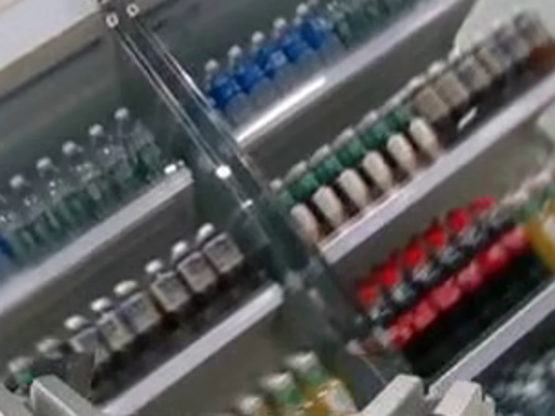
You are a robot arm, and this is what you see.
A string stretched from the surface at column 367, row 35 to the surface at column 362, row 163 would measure 0.4 m.
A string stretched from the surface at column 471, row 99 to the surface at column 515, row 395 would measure 0.7 m.
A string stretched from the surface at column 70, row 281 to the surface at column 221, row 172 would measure 0.5 m.
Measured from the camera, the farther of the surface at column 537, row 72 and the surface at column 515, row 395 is the surface at column 537, row 72.
